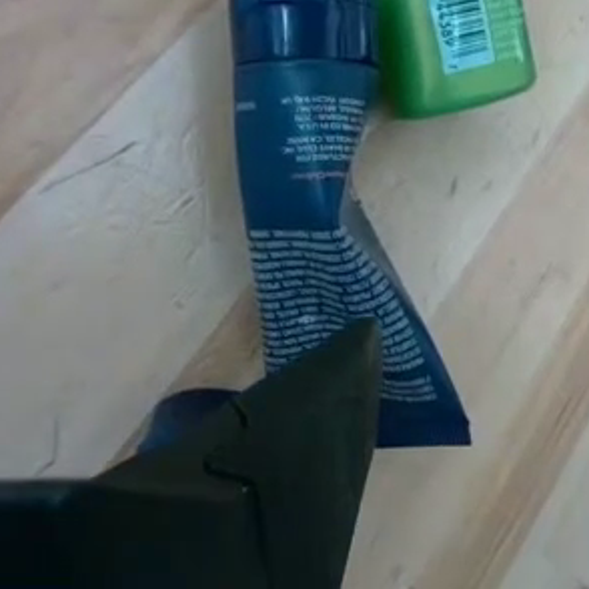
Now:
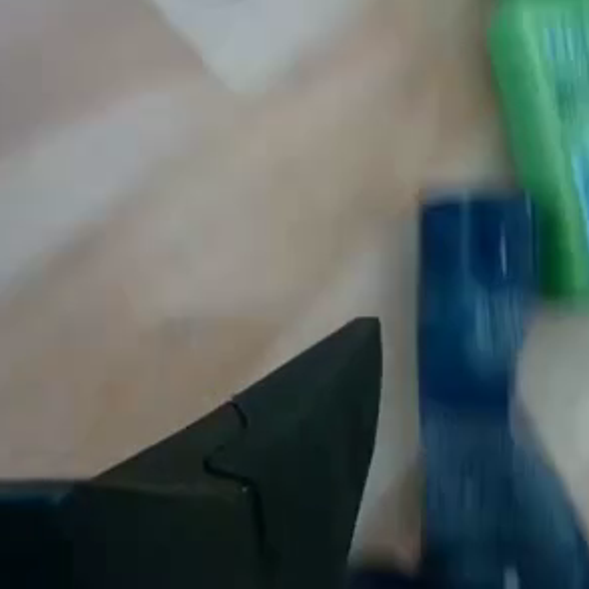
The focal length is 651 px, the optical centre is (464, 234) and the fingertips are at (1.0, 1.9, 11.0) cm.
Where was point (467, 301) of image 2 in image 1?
[289, 86]
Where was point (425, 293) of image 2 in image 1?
[239, 91]
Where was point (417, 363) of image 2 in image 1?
[239, 180]
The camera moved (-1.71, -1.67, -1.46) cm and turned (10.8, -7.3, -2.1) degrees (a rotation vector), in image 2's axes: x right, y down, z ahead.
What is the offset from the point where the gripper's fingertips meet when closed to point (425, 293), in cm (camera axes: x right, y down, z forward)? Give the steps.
Same point in image 1: (239, 91)
Lens distortion: small
Corrected for the turn = (239, 91) rotated by (-10.8, 7.3, 2.1) degrees = (336, 213)
Parallax in x = 336 - 425 = -89 px
Pixels from centre = 336 - 464 = -128 px
Depth = (focal length · move right - pixels from centre · move ahead) / parallax = (651 · (-1.71) - (-128) · (-1.46)) / (-89) = (-1113.21 - 186.88) / (-89) = -1300.09 / (-89) = 14.6 cm
Right of the camera = (x - centre x) · depth / focal length = (425 - 464) · 14.6 / 651 = -0.9 cm
Down from the camera = (y - centre y) · depth / focal length = (293 - 234) · 14.6 / 651 = 1.3 cm
From the fingertips = (right, down, depth) - fingertips = (-0.9, 1.3, 14.6) - (1.0, 1.9, 11.0) = (-1.9, -0.6, 3.6) cm
Between the fingers? no
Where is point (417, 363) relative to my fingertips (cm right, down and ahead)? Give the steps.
Same point in image 1: (239, 180)
Lens distortion: small
Corrected for the turn = (239, 180) rotated by (-10.8, 7.3, 2.1) degrees = (328, 296)
Parallax in x = 328 - 417 = -89 px
Pixels from centre = 328 - 464 = -136 px
Depth = (focal length · move right - pixels from centre · move ahead) / parallax = (651 · (-1.71) - (-136) · (-1.46)) / (-89) = (-1113.21 - 198.56) / (-89) = -1311.77 / (-89) = 14.7 cm
Right of the camera = (x - centre x) · depth / focal length = (417 - 464) · 14.7 / 651 = -1.1 cm
Down from the camera = (y - centre y) · depth / focal length = (363 - 234) · 14.7 / 651 = 2.9 cm
From the fingertips = (right, down, depth) - fingertips = (-1.1, 2.9, 14.7) - (1.0, 1.9, 11.0) = (-2.1, 1.0, 3.7) cm
Between the fingers? no
